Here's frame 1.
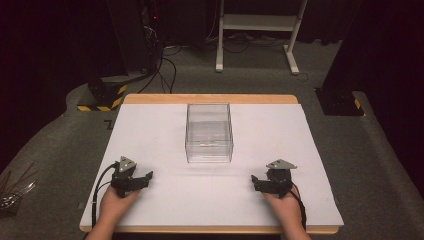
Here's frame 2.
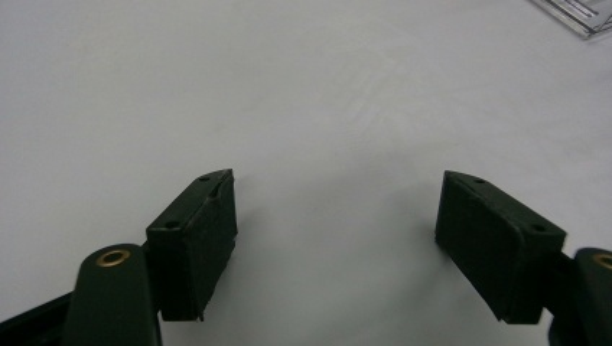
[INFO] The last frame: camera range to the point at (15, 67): 157 mm.
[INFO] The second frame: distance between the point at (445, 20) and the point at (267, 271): 159 mm.
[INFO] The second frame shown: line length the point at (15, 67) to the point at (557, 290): 232 mm.
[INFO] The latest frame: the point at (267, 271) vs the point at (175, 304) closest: The point at (175, 304).
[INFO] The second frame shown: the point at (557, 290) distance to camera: 62 mm.
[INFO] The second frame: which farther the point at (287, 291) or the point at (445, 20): The point at (445, 20).
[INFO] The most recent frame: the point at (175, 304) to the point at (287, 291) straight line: 44 mm.
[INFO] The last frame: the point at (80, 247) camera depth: 112 mm.
